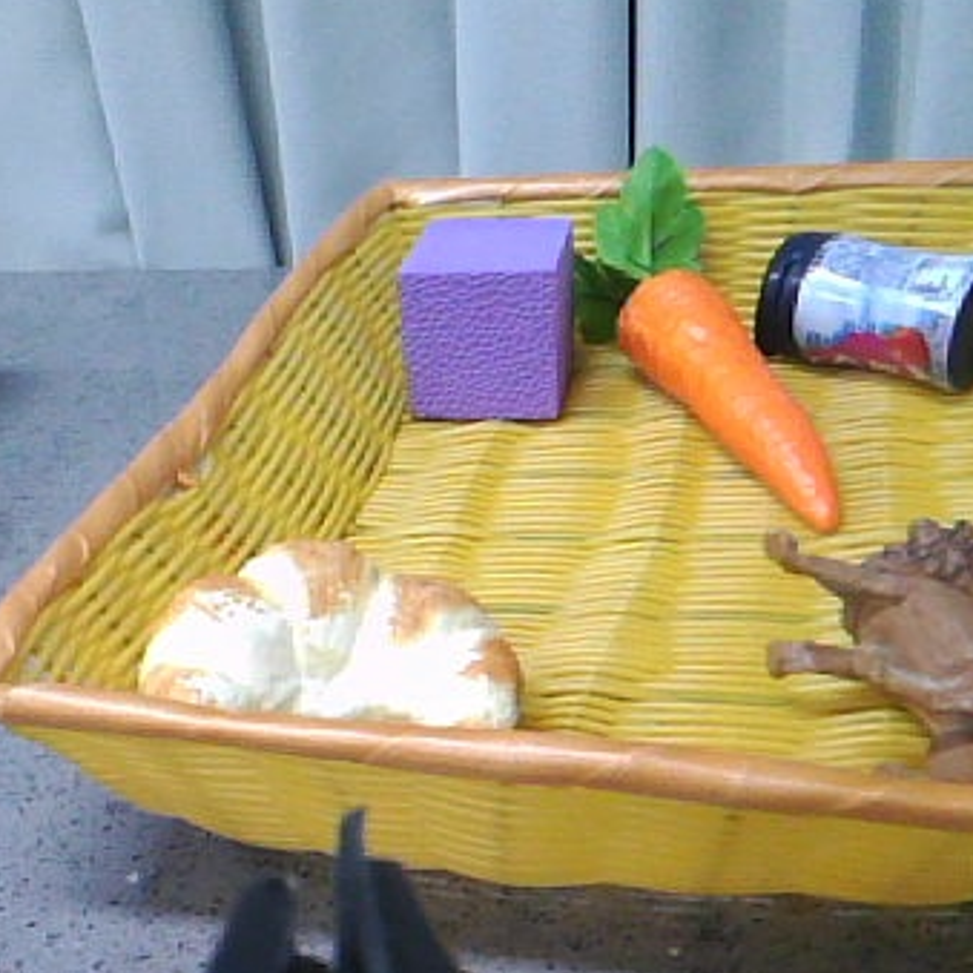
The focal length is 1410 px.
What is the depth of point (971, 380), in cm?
51.8
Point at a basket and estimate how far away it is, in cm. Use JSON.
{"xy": [664, 767], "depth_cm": 27.8}
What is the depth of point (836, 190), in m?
0.563
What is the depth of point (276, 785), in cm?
32.0
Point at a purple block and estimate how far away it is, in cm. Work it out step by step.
Position in the image: (486, 282)
Edges: (485, 219), (485, 417)
Size in pixels = 417 - 219 = 198 px
Real size ≈ 7.9 cm
Distance = focal length · real size / size in pixels = 1410 · 7.9 / 198 = 56.3 cm
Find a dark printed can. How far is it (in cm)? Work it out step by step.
Position in the image: (856, 302)
Edges: (872, 368), (895, 247)
Size in pixels = √((895 - 872)² + (368 - 247)²) = 123 px
Real size ≈ 4.4 cm
Distance = focal length · real size / size in pixels = 1410 · 4.4 / 123 = 50.4 cm
